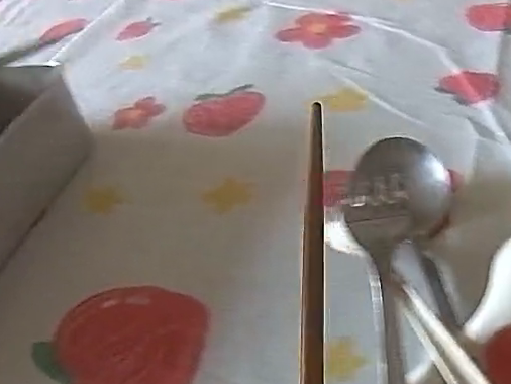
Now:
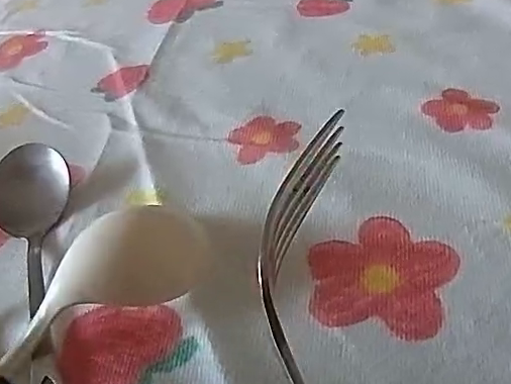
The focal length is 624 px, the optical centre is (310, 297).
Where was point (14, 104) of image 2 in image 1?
[343, 87]
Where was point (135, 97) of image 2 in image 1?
[493, 106]
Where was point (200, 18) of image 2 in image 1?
out of view
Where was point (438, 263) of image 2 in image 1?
out of view
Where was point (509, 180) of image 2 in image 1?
out of view
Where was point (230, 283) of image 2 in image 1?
out of view
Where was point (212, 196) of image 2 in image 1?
out of view
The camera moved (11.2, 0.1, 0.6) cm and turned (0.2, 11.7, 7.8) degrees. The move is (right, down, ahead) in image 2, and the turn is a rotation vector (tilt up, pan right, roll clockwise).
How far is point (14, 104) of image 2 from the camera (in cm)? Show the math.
Same point in image 1: (343, 87)
Lens distortion: too large to triangulate
Depth by eye ≈ 33.6 cm
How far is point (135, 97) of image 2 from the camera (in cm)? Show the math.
Same point in image 1: (493, 106)
Lens distortion: too large to triangulate
Depth by eye ≈ 32.0 cm
